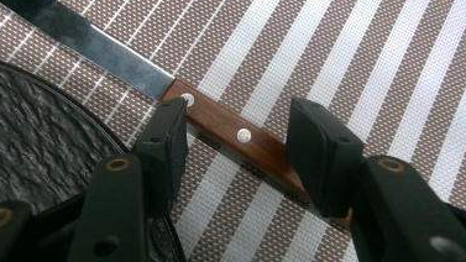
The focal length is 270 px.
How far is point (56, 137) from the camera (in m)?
0.092
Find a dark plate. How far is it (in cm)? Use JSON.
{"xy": [10, 137], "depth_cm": 9.3}
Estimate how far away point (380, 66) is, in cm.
13.0
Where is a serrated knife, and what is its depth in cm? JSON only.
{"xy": [140, 73], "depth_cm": 11.9}
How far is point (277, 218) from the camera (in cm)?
11.5
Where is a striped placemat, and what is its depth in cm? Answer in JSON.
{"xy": [350, 45], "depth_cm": 13.2}
